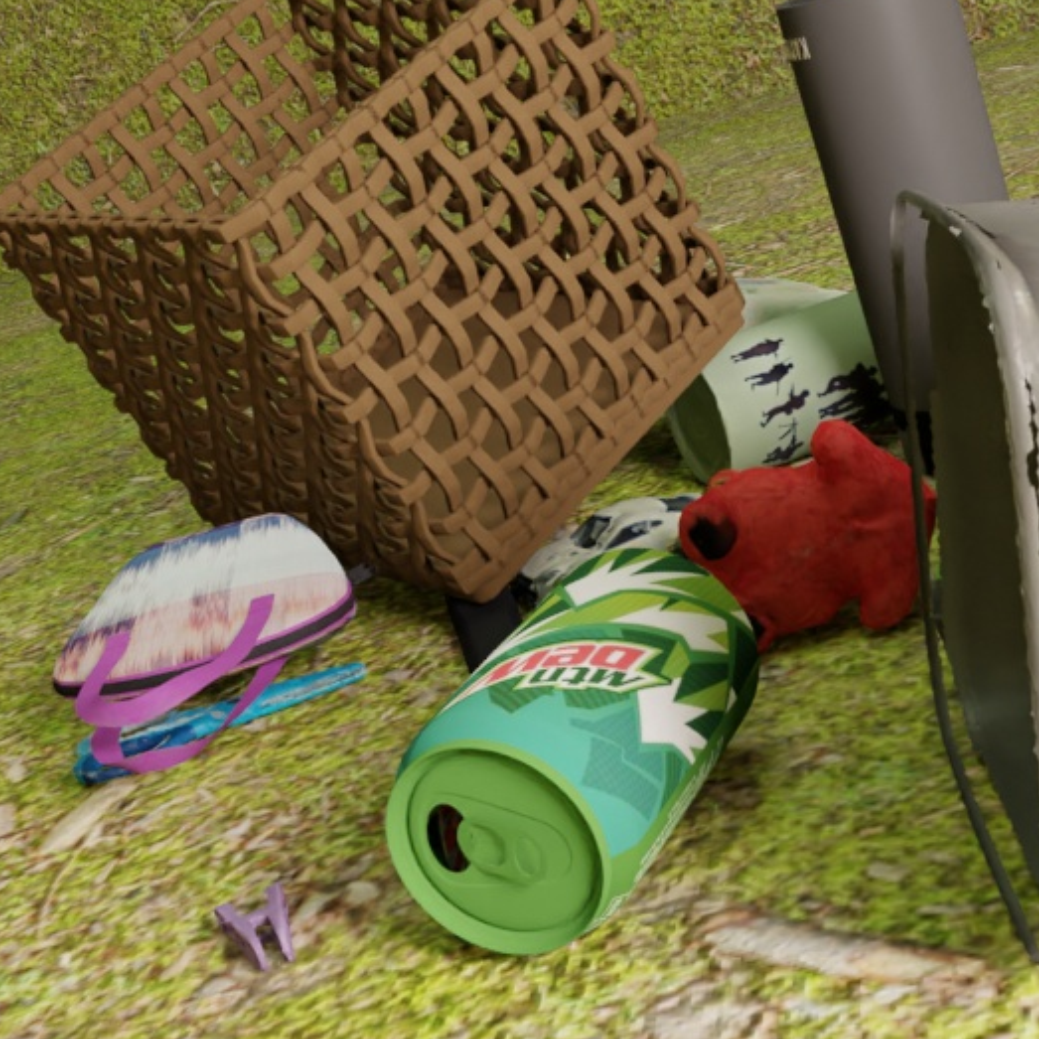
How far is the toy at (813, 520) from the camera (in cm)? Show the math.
Edges: (678, 533), (916, 533)
Physical span across the view ≈ 9.9 cm
Span in pixels = 916 − 678 = 238 px
Focal length ≈ 1820 px
Depth = focal length × physical span / span in pixels = 1820 × 9.9 / 238 = 75.7 cm
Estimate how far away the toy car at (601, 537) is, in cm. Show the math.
Edges: (522, 568), (689, 503)
Physical span across the view ≈ 8.6 cm
Span in pixels = √((689 − 522)² + (568 − 503)²) = 179 px
Depth = focal length × physical span / span in pixels = 1820 × 8.6 / 179 = 87.4 cm
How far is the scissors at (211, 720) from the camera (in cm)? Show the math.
Edges: (73, 767), (366, 669)
Physical span across the view ≈ 13.9 cm
Span in pixels = √((366 − 73)² + (767 − 669)²) = 309 px
Depth = focal length × physical span / span in pixels = 1820 × 13.9 / 309 = 81.9 cm
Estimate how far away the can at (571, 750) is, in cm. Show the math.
Edges: (725, 586), (433, 917)
Physical span across the view ≈ 14.7 cm
Span in pixels = √((725 − 433)² + (917 − 586)²) = 441 px
Depth = focal length × physical span / span in pixels = 1820 × 14.7 / 441 = 60.7 cm
